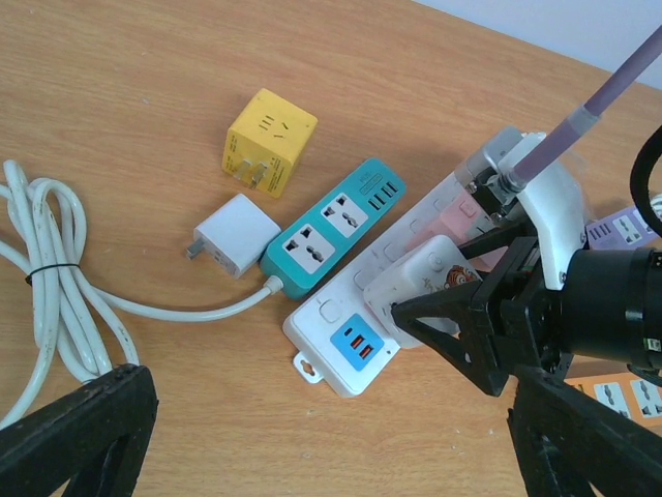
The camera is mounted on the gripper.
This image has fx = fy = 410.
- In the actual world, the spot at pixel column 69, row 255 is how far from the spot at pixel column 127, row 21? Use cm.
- 26.9 cm or so.
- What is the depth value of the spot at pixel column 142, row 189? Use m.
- 0.338 m, roughly.
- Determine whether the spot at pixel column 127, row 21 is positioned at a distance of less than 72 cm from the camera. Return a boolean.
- True
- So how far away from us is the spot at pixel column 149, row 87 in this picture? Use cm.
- The camera is 38.4 cm from the spot at pixel column 149, row 87.
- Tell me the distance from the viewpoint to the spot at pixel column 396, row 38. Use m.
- It's about 0.546 m away.
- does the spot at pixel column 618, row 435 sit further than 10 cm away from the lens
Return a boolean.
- False
